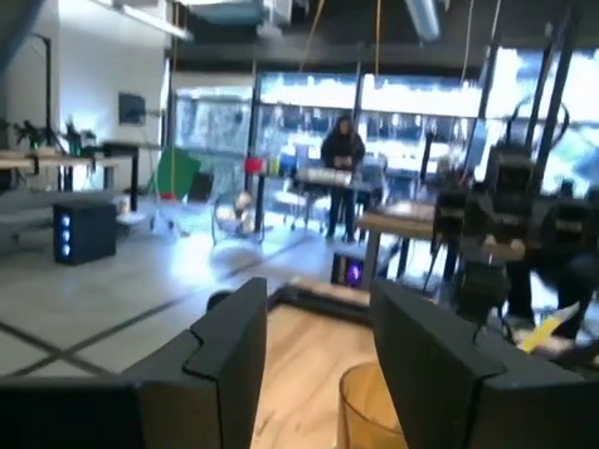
please estimate depth for the surface at [9, 200]
(in metres) Leave out the unit.
=> 3.1
Relative to the surface at [559, 219], how far back does the surface at [79, 110] sit? (in metres) Leave out the unit.
=> 3.5
Can you tell how much farther the camera is from the surface at [84, 73] than from the surface at [423, 328]? (in metres) Leave out the unit.
=> 4.0
Is the surface at [590, 164] at a shallower depth than the surface at [84, 154]? (Y/N)
=> N.
